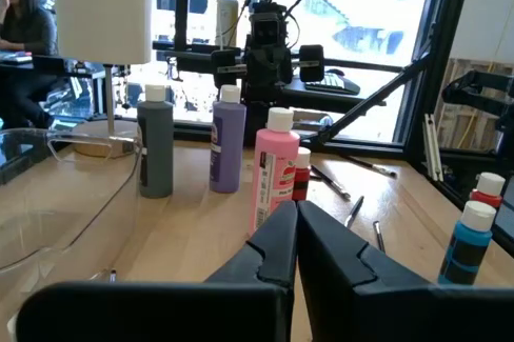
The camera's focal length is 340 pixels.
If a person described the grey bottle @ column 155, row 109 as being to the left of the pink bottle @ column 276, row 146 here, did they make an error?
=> no
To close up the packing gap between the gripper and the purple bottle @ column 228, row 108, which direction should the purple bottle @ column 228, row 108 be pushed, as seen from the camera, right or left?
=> right
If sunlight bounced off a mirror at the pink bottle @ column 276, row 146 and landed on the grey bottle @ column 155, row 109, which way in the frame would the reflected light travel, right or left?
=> left
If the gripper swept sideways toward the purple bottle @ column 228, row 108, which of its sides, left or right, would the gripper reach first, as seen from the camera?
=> right
